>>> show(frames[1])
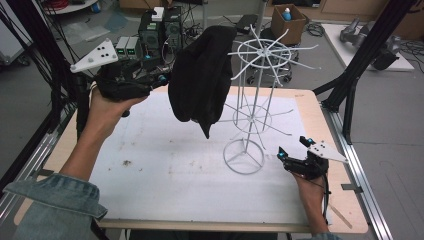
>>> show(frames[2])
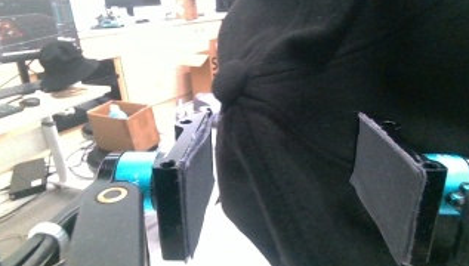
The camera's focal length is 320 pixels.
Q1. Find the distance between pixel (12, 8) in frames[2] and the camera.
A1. 1.51 m.

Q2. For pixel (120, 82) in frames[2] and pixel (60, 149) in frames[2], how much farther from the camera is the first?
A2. 0.89 m.

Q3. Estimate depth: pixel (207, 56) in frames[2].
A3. 3.11 m.

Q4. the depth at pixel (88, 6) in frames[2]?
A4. 2.86 m.

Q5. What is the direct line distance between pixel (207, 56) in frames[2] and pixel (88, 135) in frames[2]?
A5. 1.71 m.

